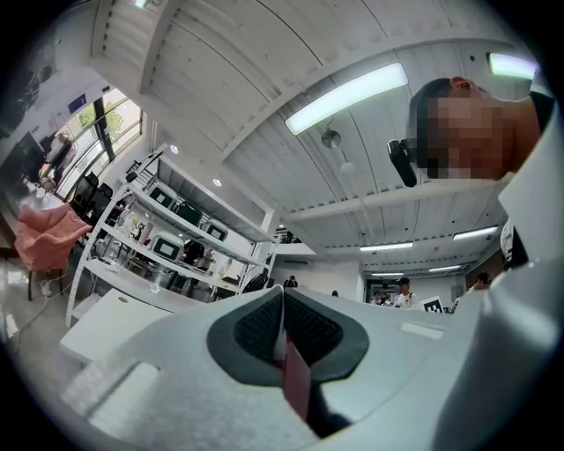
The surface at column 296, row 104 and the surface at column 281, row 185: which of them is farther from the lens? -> surface at column 281, row 185
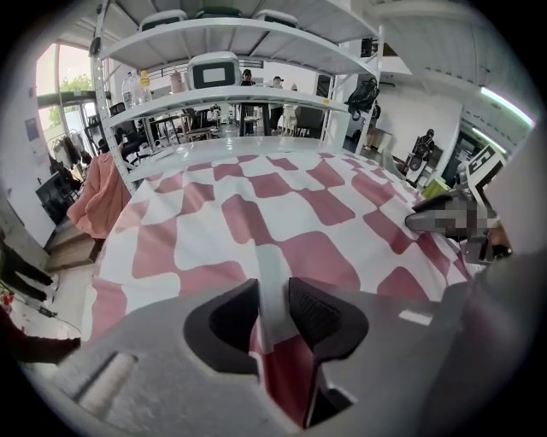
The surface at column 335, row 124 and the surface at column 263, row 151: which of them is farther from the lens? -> surface at column 335, row 124
